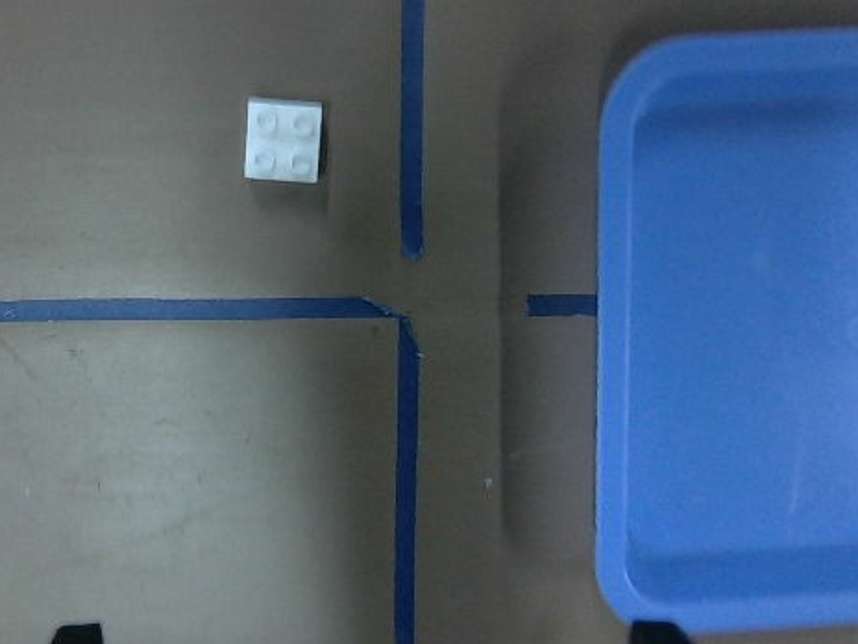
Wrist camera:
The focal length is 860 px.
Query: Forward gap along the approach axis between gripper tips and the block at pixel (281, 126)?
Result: 22.7 centimeters
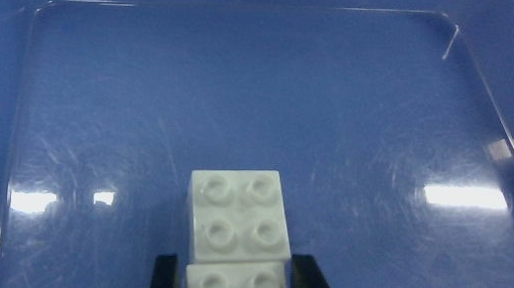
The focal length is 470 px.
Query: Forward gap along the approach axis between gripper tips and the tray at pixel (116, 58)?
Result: 6.5 centimeters
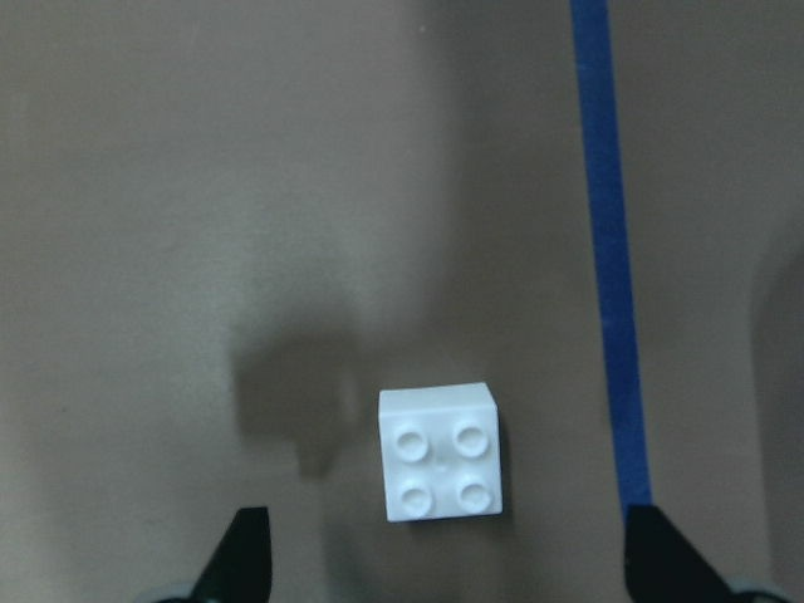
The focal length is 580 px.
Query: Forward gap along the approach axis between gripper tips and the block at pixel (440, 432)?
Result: 0.8 centimeters
